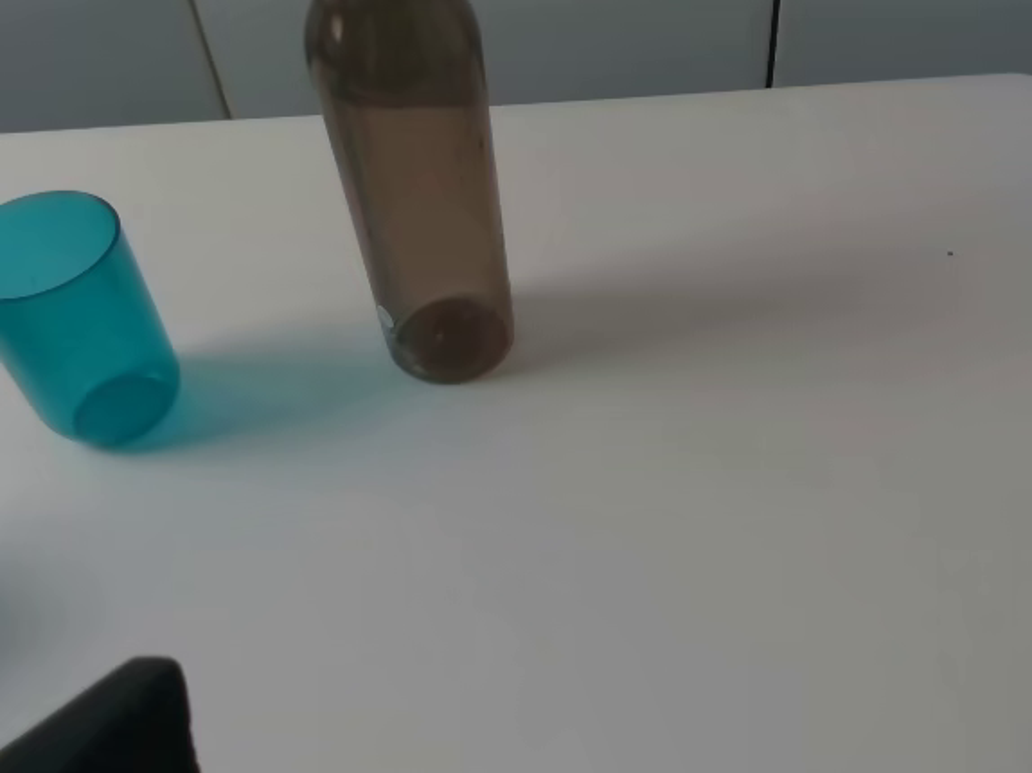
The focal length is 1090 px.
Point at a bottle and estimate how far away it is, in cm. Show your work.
Pixel: (407, 180)
Edges: (342, 184), (494, 166)
Size in pixels = √((494 - 342)² + (184 - 166)²) = 153 px
Actual size ≈ 5.9 cm
Distance = focal length × actual size / size in pixels = 1090 × 5.9 / 153 = 42.0 cm
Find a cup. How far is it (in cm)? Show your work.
Pixel: (74, 317)
Edges: (22, 198), (123, 444)
Size in pixels = √((123 - 22)² + (444 - 198)²) = 266 px
Actual size ≈ 11.1 cm
Distance = focal length × actual size / size in pixels = 1090 × 11.1 / 266 = 45.5 cm
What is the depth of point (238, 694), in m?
0.398
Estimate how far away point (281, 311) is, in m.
0.524
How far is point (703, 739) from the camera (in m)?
0.382
